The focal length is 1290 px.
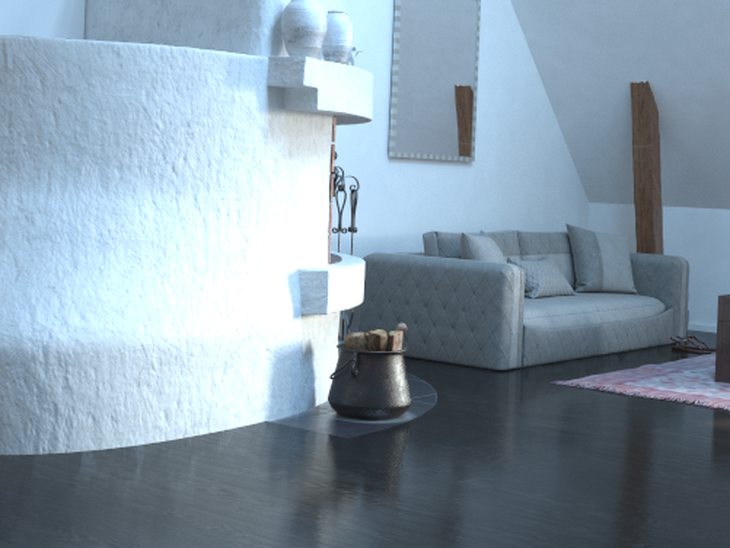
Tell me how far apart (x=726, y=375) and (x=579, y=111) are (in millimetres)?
3203

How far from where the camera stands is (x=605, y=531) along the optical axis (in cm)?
414

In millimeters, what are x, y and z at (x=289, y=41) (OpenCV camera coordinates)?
(-333, -1022, 5621)

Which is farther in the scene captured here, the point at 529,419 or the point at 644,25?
the point at 644,25

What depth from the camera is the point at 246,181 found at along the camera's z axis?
5.59m

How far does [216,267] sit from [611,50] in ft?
16.2

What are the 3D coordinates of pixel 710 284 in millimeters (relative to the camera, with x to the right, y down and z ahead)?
(2660, 79, 10044)

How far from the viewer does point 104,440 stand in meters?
4.98

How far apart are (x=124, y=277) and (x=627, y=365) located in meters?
3.87

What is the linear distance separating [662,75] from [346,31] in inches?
164

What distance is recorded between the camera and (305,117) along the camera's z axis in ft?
19.3

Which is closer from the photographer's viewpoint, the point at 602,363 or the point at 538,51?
the point at 602,363

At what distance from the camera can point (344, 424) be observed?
18.8 feet

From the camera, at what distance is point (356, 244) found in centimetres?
840

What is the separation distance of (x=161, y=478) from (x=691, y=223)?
6534 millimetres

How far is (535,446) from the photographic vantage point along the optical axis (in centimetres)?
540

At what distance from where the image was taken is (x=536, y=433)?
5.68 meters

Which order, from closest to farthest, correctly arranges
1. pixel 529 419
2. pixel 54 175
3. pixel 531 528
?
pixel 531 528, pixel 54 175, pixel 529 419

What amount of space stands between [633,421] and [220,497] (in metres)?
2.44

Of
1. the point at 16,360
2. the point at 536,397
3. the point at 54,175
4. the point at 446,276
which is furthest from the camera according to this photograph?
the point at 446,276

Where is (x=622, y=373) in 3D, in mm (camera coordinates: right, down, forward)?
(1490, 572, 7567)

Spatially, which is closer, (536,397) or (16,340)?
(16,340)

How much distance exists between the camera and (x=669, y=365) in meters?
8.04
